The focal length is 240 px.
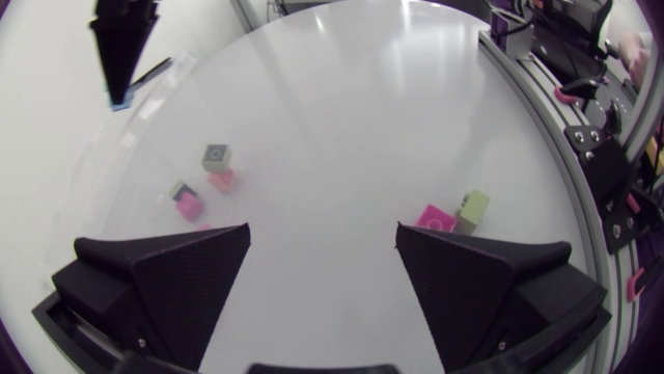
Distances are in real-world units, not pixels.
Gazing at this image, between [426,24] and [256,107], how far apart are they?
1.454 ft

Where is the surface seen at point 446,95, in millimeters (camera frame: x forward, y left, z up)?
(296, -181, 108)

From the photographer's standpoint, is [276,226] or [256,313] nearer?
[256,313]

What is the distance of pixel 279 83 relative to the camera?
43.5 cm

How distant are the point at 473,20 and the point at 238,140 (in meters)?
0.639

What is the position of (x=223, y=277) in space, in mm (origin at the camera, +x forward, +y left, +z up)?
(76, 37, -41)

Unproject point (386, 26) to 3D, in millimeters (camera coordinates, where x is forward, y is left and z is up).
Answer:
(484, -157, 349)

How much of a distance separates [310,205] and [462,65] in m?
0.342

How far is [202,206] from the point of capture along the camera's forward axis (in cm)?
30.0

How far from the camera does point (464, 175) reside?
8.72 inches

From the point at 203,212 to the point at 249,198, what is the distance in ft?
0.252

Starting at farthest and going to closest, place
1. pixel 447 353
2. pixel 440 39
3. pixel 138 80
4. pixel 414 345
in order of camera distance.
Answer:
1. pixel 440 39
2. pixel 138 80
3. pixel 414 345
4. pixel 447 353

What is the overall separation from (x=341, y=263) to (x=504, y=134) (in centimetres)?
25.2

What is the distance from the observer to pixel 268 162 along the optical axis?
0.313m

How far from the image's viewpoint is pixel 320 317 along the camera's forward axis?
182mm

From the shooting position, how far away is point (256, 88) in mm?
453

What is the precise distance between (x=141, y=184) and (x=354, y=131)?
44.5 centimetres

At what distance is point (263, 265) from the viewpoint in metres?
0.228

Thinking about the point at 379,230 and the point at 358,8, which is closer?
the point at 379,230

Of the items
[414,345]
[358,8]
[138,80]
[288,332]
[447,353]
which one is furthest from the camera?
[358,8]

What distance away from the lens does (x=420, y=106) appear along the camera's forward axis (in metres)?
0.296

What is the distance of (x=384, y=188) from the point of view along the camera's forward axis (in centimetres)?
24.2

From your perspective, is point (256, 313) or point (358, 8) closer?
point (256, 313)
